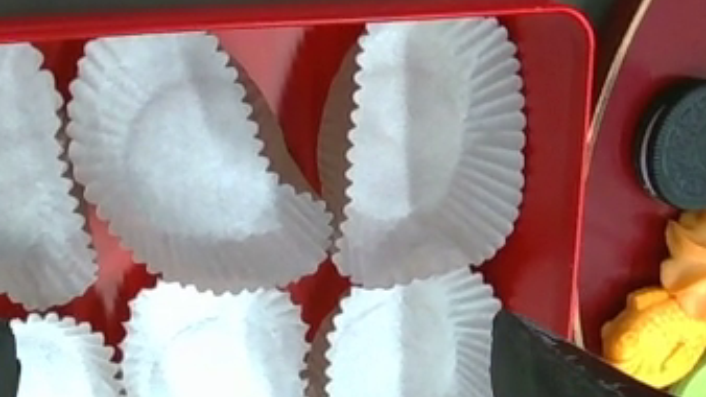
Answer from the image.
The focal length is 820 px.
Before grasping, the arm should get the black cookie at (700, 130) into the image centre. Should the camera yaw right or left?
right

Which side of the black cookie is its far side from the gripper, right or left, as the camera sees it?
right

